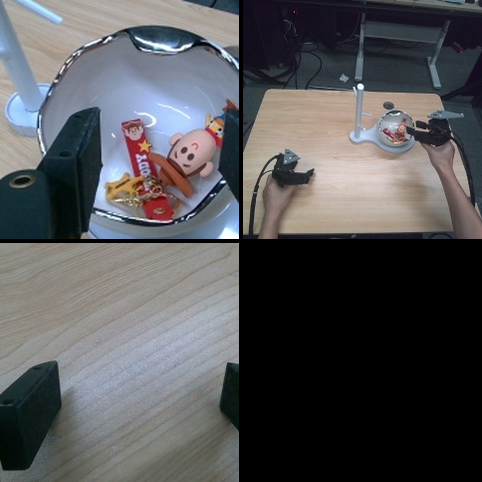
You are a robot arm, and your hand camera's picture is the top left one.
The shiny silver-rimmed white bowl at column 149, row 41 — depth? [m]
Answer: 0.171 metres
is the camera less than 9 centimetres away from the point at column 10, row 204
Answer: yes
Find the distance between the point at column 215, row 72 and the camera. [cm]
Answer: 18.4 centimetres
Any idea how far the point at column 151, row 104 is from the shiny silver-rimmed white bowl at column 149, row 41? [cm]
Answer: 7.3 centimetres
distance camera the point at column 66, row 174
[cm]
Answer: 7.5 centimetres
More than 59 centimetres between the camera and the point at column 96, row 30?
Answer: no
